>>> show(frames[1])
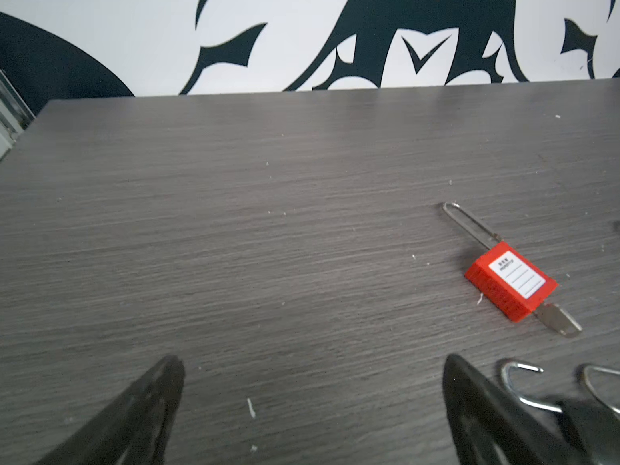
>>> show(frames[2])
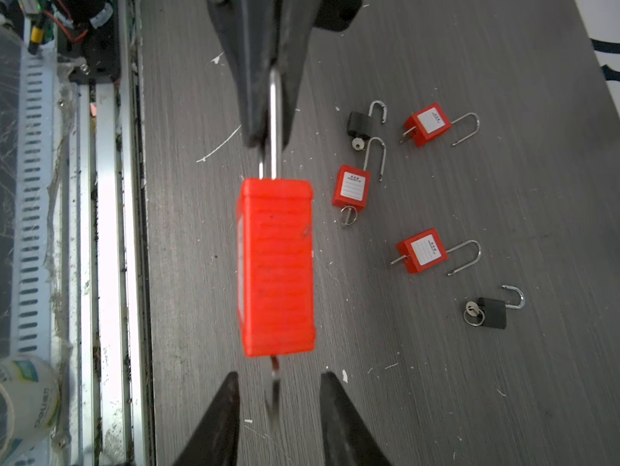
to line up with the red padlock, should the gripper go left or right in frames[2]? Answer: right
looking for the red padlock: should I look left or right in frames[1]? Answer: right
